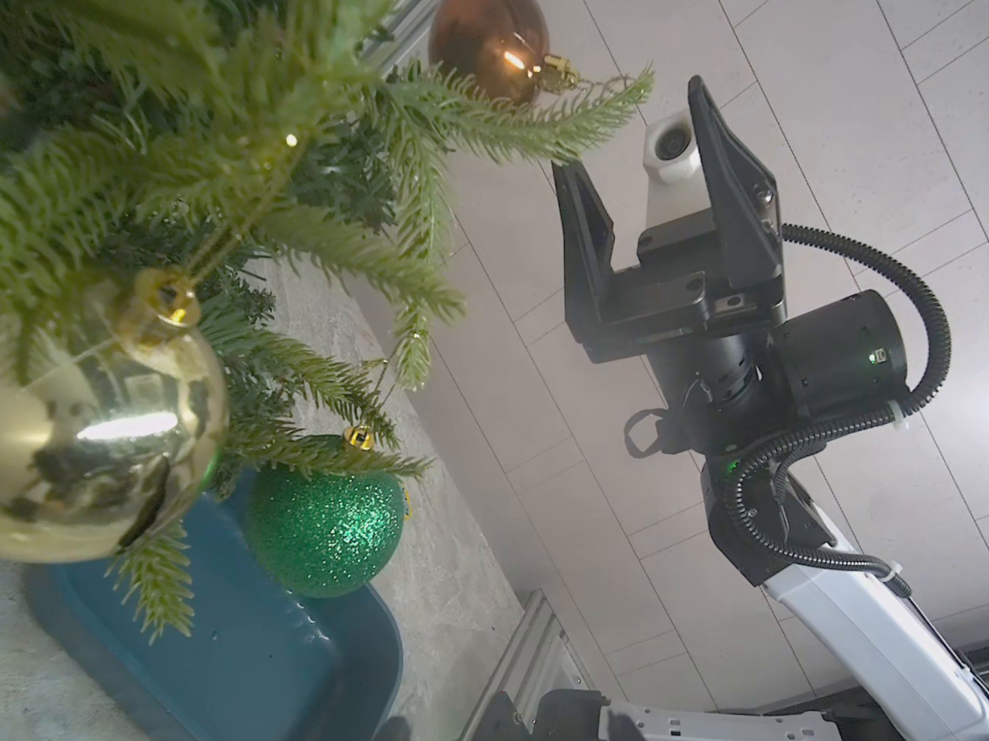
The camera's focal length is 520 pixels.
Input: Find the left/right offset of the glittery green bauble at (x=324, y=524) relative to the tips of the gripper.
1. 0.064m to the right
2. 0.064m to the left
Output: 2.
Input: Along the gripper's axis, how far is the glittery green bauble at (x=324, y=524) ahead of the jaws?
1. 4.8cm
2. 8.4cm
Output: 2.
